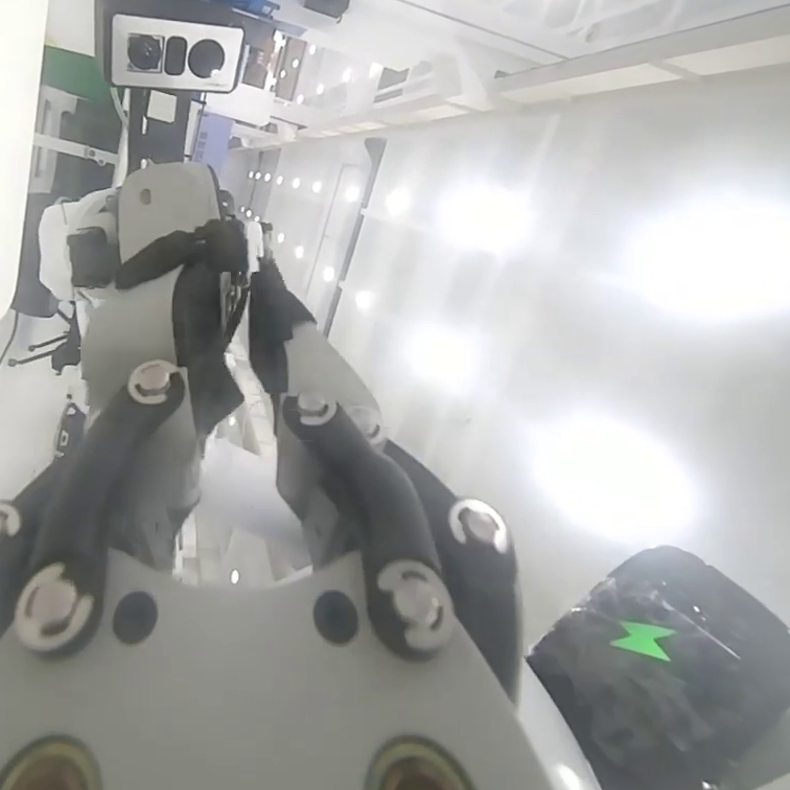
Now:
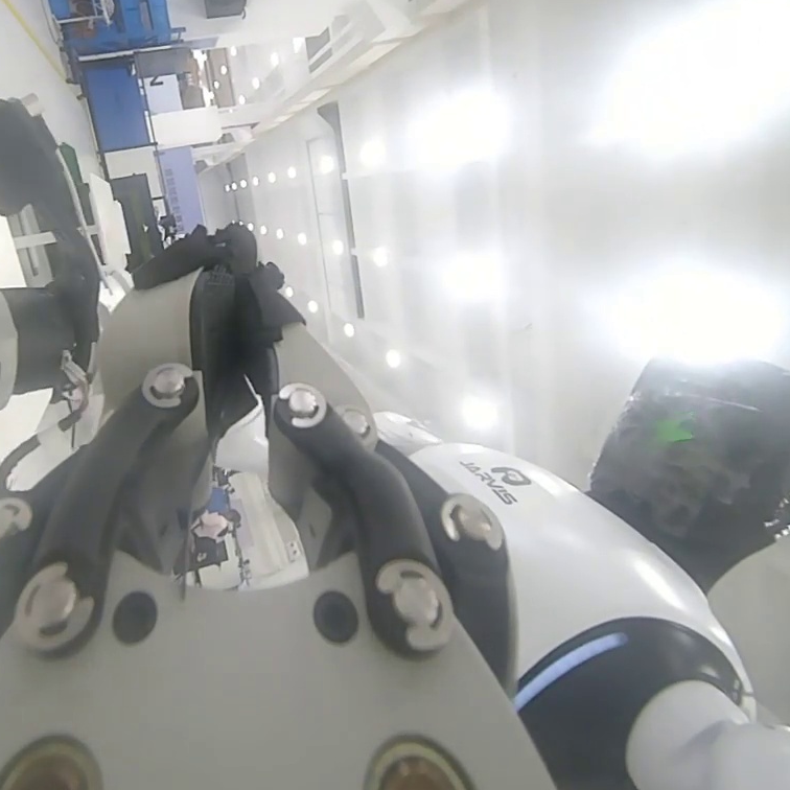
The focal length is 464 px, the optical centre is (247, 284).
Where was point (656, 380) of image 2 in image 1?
[642, 575]
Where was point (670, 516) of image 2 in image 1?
[611, 734]
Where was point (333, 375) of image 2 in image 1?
moved
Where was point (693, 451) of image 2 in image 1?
[662, 675]
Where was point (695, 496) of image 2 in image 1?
[648, 726]
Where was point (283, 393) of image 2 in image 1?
moved
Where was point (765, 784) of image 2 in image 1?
out of view
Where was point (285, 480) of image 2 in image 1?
on the gripper
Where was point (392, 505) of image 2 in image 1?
on the gripper
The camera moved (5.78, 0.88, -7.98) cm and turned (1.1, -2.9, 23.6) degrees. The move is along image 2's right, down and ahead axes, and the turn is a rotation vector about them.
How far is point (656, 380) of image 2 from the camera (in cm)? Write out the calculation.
In image 1: (642, 575)
Lens distortion: small
With the camera's turn undone = (642, 575) rotated by (-1.1, 2.9, -23.6) degrees = (780, 403)
Shift in x = 780 - 656 = 124 px
Pixels from centre = 780 - 247 = 533 px
Depth = (focal length * move right - pixels from centre * move ahead) / shift = (464 * 5.78 - 533 * (-7.98)) / 124 = (2681.92 - (-4253.34)) / 124 = 6935.26 / 124 = 55.9 cm
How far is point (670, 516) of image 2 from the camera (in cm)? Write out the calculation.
In image 1: (611, 734)
Lens distortion: small
With the camera's turn undone = (611, 734) rotated by (-1.1, 2.9, -23.6) degrees = (822, 573)
Shift in x = 822 - 670 = 152 px
Pixels from centre = 822 - 247 = 575 px
Depth = (focal length * move right - pixels from centre * move ahead) / shift = (464 * 5.78 - 575 * (-7.98)) / 152 = (2681.92 - (-4588.5)) / 152 = 7270.42 / 152 = 47.8 cm
